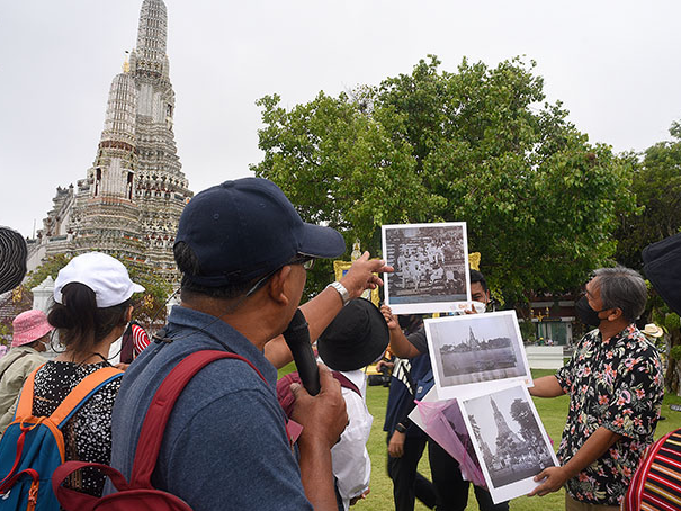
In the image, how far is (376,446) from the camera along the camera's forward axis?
793 cm

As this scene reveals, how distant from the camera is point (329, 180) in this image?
765 inches

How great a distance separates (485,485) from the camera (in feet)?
10.4

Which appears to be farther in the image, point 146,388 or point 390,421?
point 390,421

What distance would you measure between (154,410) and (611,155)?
1836 cm

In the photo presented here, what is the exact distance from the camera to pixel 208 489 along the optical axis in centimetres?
106

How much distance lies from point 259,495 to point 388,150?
1620 centimetres

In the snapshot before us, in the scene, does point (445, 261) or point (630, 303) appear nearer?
point (630, 303)

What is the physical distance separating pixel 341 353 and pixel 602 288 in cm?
167

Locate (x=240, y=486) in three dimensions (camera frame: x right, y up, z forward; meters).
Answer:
(-0.21, -0.50, 1.06)

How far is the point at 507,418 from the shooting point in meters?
2.99

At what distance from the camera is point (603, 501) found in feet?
9.05

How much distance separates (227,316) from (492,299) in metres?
17.5

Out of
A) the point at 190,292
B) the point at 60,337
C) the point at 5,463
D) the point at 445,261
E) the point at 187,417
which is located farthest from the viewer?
the point at 445,261

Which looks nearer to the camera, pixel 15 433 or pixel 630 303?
pixel 15 433

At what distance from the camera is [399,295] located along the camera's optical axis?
348cm

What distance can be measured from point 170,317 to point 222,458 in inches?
18.9

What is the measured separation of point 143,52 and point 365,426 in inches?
2580

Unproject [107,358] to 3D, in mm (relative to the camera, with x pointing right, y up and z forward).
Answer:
(-1190, -529, 2566)

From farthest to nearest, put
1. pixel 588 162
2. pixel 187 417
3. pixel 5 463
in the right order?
pixel 588 162 → pixel 5 463 → pixel 187 417

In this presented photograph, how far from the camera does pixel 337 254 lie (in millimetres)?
1619

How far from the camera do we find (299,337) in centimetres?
172

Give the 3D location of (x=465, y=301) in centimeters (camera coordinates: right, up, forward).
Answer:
(91, -33, 353)
